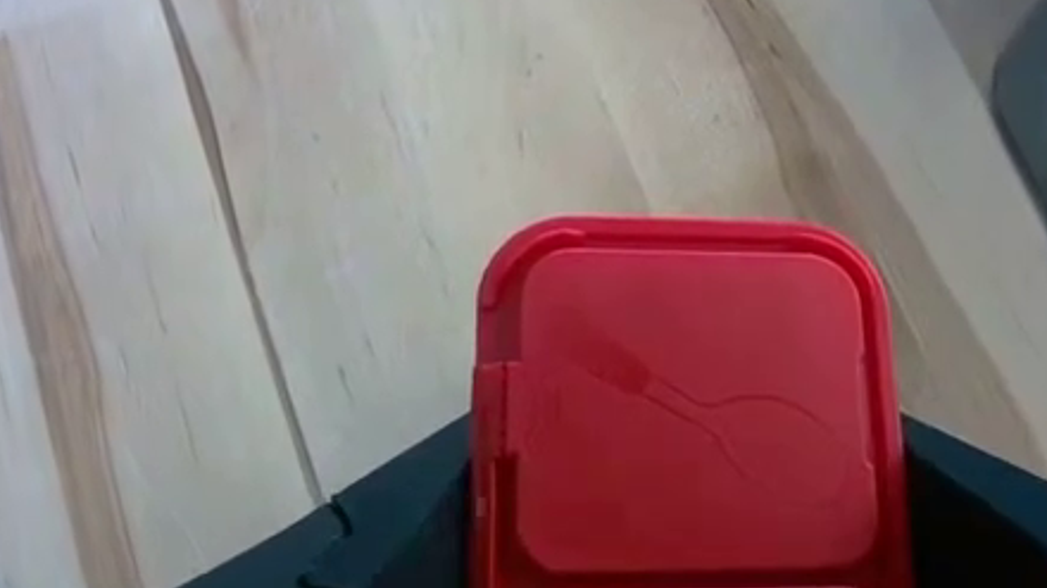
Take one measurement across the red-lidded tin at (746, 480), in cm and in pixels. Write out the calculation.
Real size ≈ 4.6 cm
Edges: (472, 480), (905, 480)
Apparent size = 905 − 472 = 433 px
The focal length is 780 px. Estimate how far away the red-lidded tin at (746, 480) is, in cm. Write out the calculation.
Depth = focal length × real size / apparent size = 780 × 4.6 / 433 = 8.3 cm
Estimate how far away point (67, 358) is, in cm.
15.6
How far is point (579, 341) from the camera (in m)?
0.083
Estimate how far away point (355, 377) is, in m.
0.160
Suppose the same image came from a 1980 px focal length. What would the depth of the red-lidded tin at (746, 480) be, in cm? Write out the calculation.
Depth = focal length × real size / apparent size = 1980 × 4.6 / 433 = 21.0 cm
